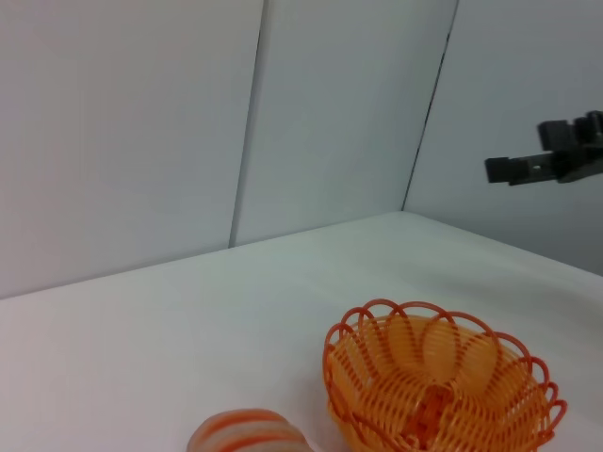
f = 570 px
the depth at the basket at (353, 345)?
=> 0.362 m
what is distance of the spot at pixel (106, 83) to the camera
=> 0.427 m
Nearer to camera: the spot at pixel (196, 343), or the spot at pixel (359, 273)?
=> The spot at pixel (196, 343)
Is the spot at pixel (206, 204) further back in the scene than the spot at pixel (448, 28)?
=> No
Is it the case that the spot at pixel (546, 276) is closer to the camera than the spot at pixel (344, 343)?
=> No
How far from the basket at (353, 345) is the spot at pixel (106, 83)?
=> 0.260 m
